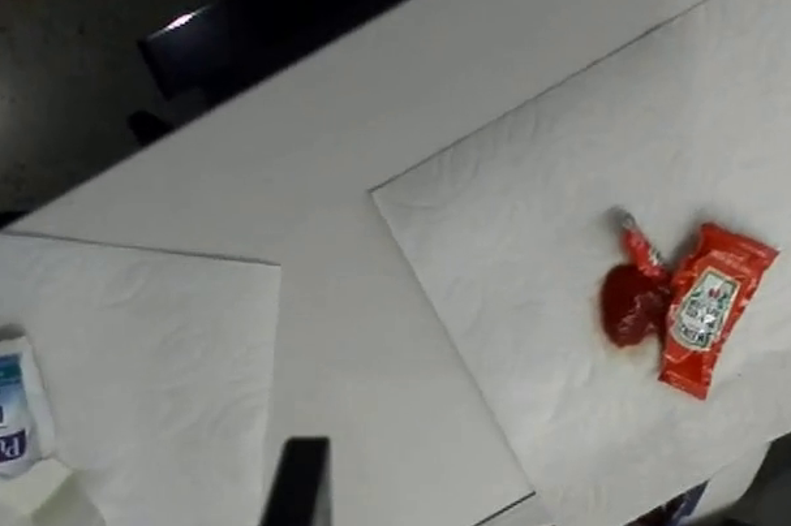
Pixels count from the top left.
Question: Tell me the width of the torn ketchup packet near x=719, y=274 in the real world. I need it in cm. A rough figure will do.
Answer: approx. 3 cm

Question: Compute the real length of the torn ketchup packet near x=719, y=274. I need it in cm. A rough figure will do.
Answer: approx. 7 cm

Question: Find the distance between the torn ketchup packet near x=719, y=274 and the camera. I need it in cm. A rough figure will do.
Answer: approx. 40 cm

